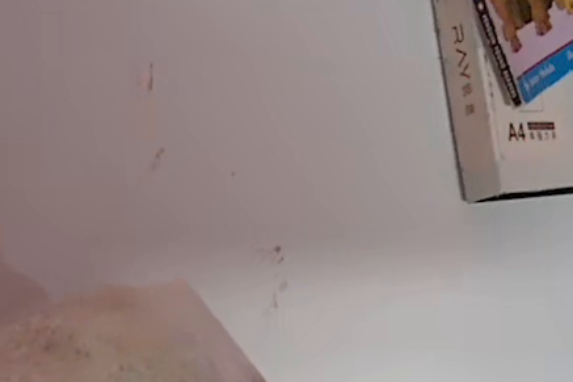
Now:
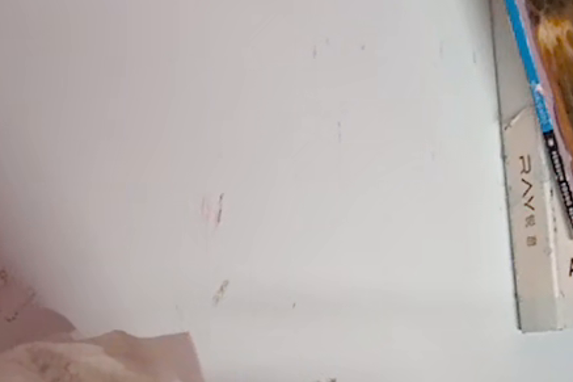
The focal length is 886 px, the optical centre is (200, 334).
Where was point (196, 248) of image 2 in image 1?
[128, 116]
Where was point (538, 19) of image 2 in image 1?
out of view
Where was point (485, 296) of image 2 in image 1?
[428, 167]
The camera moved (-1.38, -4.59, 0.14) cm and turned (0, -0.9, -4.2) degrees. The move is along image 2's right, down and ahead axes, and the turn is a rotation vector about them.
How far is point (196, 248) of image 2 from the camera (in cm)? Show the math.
Match in image 1: (128, 116)
Lens distortion: small, but non-square pixels can throw off triangulation
Depth ≈ 31.5 cm
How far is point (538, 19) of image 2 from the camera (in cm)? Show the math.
Match in image 1: out of view, so can't triangulate
Depth ≈ 37.5 cm
